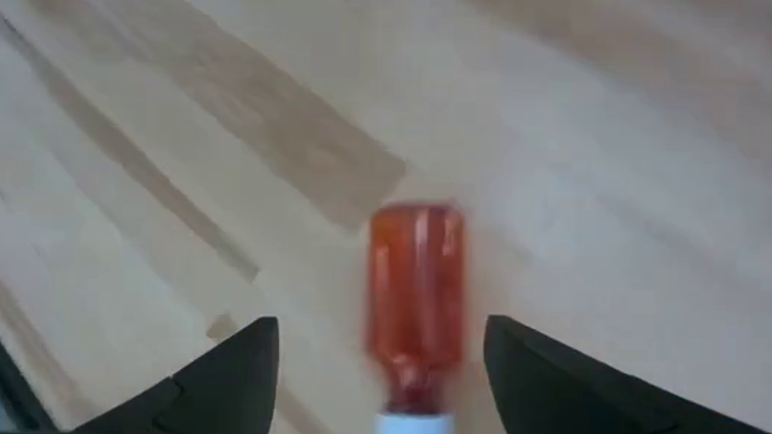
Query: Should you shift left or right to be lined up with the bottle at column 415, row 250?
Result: Hmm, right.
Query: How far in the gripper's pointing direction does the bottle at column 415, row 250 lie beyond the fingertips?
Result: 0.095 m ahead.
